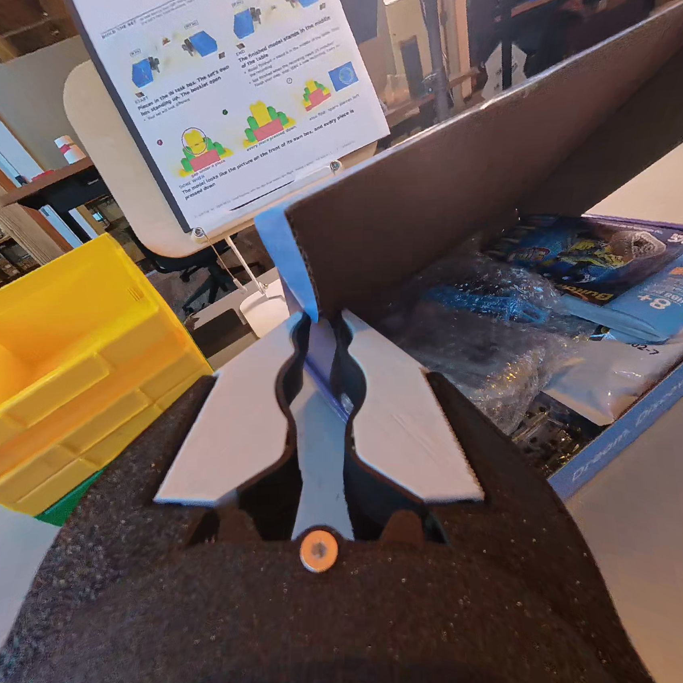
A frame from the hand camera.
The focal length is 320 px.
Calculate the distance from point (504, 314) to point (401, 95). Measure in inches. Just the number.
82.9
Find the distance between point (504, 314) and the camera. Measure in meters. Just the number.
0.253
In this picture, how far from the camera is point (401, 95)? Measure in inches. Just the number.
73.0
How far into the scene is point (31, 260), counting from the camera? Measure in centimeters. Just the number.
409.3
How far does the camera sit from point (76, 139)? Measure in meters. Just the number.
2.795
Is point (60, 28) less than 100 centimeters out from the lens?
nope
